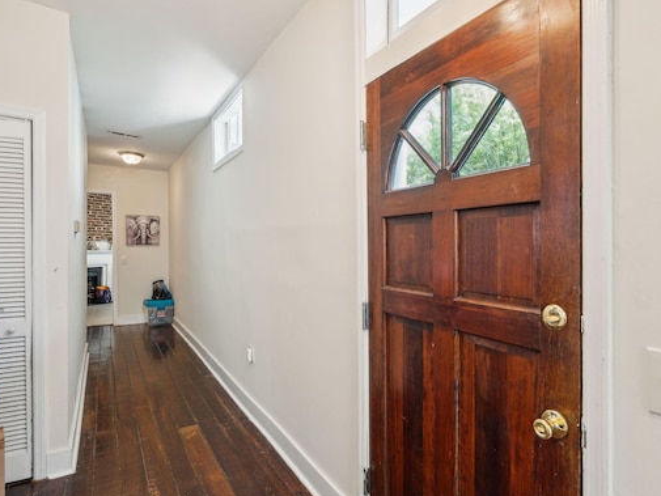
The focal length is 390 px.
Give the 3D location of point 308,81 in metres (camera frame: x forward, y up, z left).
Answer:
(2.21, 0.94, 0.12)

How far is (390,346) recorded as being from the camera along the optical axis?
1.54 m

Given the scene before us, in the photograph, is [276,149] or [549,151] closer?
[549,151]

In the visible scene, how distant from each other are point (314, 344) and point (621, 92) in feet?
5.87

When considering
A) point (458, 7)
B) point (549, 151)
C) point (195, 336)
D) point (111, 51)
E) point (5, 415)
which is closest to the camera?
point (549, 151)

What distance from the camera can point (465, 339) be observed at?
1.18 metres

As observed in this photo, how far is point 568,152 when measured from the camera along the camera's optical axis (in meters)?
0.86

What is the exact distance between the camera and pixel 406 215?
142 cm

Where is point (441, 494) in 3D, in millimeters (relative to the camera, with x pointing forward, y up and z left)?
(1280, -802, -367)

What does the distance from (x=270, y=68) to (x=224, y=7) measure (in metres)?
0.51

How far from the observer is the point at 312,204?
2.16 metres

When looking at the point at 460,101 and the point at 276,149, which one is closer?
the point at 460,101

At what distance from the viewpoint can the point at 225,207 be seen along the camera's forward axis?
381 centimetres

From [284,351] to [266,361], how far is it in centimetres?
37

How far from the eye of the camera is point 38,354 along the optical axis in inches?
94.8

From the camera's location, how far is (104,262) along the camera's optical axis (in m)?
6.41

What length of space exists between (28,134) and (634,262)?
291 centimetres

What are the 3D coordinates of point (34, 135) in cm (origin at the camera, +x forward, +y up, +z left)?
(236, 65, 168)

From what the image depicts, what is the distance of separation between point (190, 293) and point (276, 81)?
3.65 m

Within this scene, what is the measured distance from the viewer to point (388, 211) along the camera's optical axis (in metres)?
1.51

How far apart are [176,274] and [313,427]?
4.85m

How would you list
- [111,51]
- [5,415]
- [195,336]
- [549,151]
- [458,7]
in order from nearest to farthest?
[549,151] < [458,7] < [5,415] < [111,51] < [195,336]
